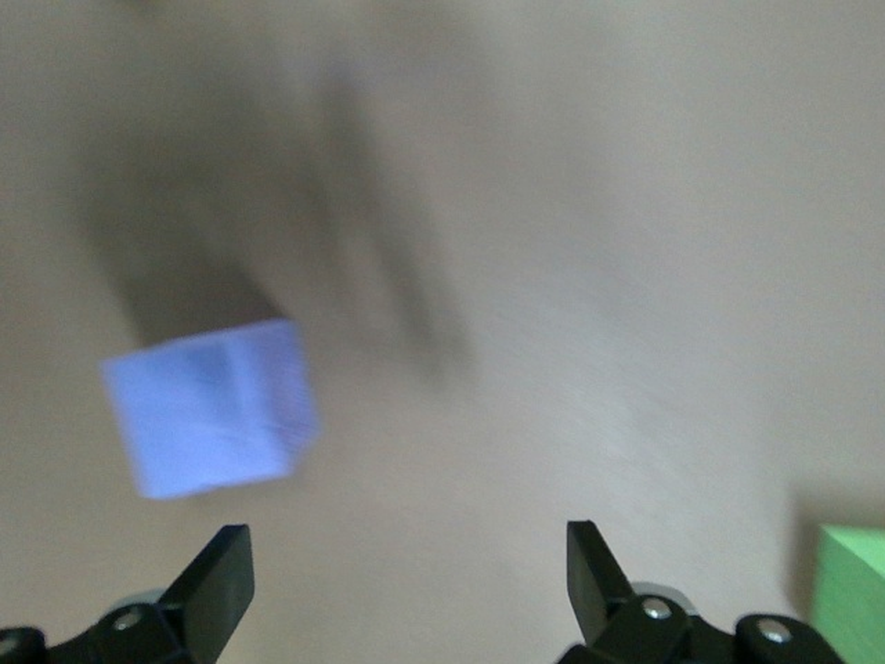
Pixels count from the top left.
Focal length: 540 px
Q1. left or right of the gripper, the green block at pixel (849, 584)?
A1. right

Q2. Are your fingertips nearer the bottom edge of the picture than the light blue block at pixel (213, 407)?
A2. yes

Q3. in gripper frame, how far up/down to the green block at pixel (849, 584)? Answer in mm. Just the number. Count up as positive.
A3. -72

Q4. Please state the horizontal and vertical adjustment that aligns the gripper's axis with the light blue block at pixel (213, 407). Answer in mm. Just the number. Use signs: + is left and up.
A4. [80, 25]

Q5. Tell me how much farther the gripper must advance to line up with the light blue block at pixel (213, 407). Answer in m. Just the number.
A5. 0.051

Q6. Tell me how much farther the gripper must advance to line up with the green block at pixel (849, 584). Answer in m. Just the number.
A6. 0.084

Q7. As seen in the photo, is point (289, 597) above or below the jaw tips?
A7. below

